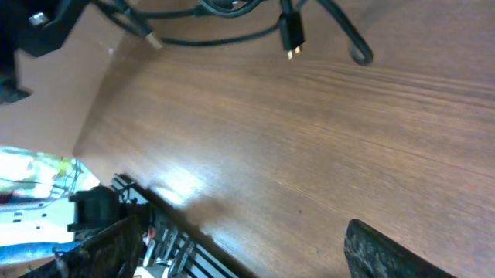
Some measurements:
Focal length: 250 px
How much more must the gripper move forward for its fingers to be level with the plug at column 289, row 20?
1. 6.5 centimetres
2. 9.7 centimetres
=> 2
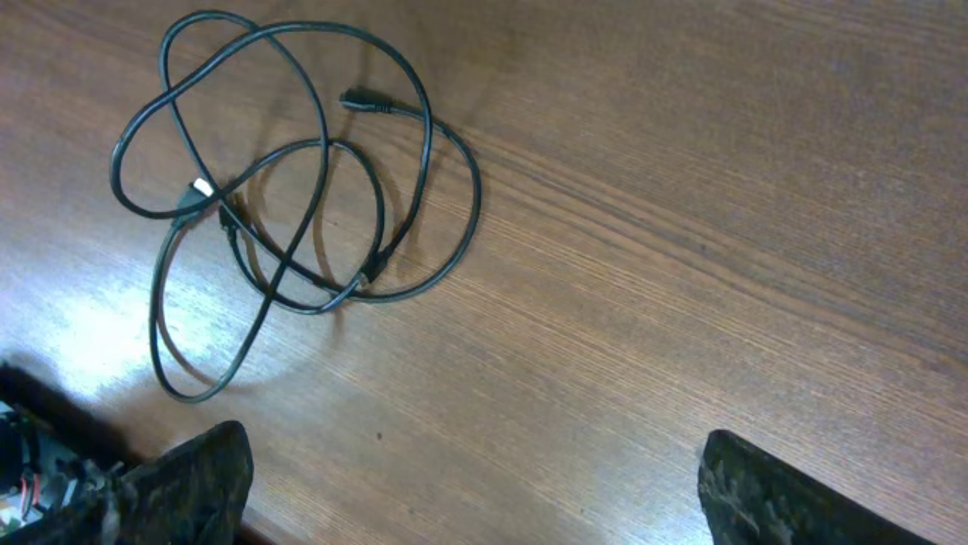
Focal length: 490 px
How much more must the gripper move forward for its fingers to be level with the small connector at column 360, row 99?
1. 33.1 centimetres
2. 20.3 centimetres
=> 1
